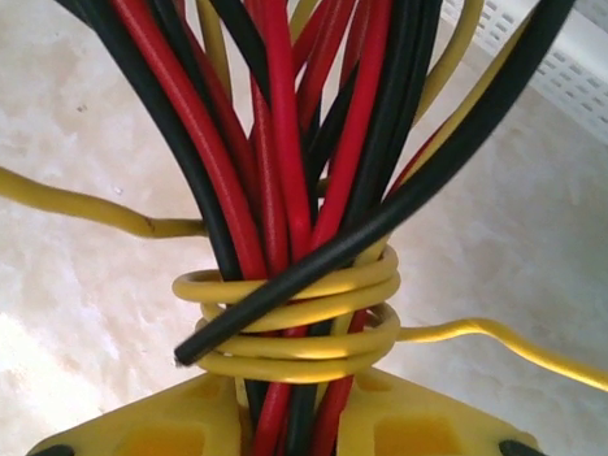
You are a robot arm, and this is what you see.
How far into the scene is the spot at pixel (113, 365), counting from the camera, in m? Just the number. 0.281
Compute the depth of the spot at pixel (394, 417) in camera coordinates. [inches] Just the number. 2.9
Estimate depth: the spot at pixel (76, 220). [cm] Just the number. 29.0
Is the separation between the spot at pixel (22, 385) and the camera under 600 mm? yep
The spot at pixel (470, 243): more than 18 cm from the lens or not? yep
